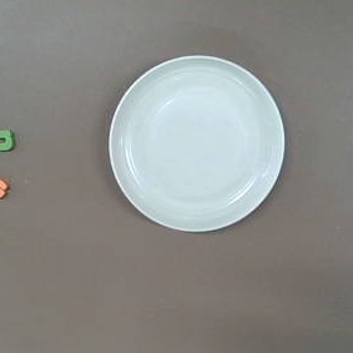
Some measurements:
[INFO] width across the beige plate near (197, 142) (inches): 7.9
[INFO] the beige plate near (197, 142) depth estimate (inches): 22.3
